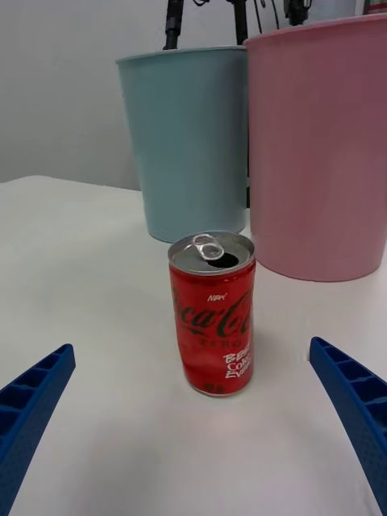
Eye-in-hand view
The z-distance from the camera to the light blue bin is 0.350 m.
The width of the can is 0.047 m.
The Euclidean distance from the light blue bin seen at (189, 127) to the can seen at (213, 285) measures 0.241 m.
